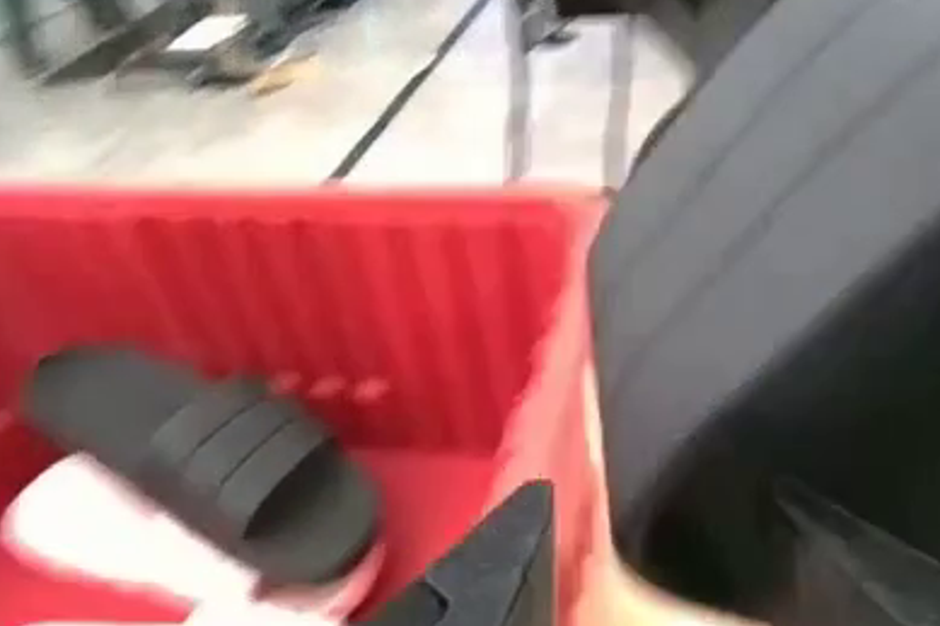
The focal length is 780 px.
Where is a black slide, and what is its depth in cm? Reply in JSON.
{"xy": [218, 445], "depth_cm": 42.6}
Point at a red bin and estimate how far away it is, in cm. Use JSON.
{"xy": [395, 298], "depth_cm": 47.3}
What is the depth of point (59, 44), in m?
4.47
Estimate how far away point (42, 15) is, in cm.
448.6
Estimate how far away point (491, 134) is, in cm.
302.3
